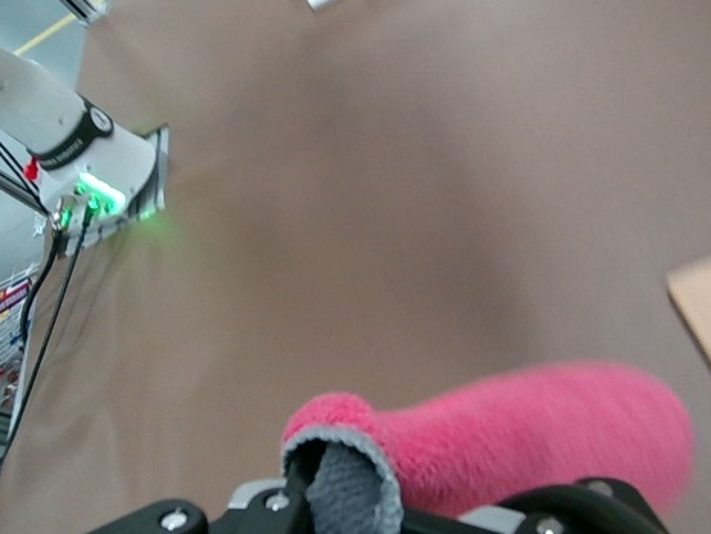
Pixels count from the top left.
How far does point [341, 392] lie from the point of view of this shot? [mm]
638 mm

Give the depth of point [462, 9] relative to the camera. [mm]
829 mm

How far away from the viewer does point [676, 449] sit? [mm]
194 mm

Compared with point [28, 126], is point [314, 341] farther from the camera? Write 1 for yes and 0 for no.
0

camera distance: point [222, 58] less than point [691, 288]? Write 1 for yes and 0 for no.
0

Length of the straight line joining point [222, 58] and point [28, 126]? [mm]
365 mm

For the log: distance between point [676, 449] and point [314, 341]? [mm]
515 mm

